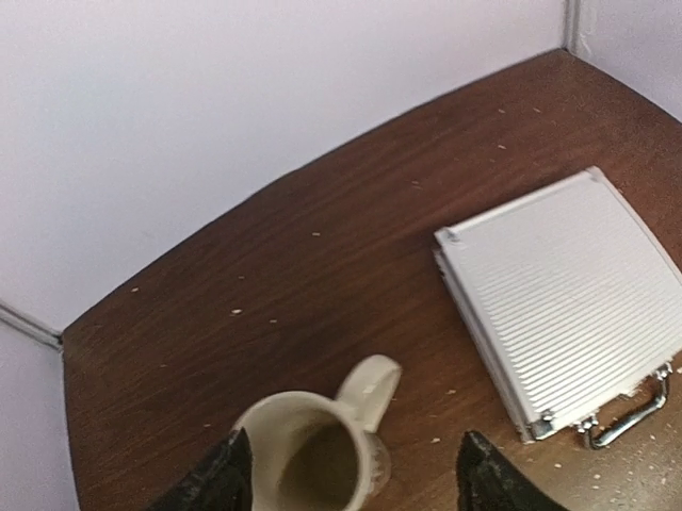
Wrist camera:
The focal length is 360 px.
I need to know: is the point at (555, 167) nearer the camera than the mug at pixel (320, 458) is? no
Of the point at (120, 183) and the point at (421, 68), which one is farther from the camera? the point at (421, 68)
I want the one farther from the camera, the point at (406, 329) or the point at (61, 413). the point at (61, 413)
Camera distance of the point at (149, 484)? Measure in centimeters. 33.0 centimeters
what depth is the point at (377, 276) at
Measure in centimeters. 39.7 centimeters
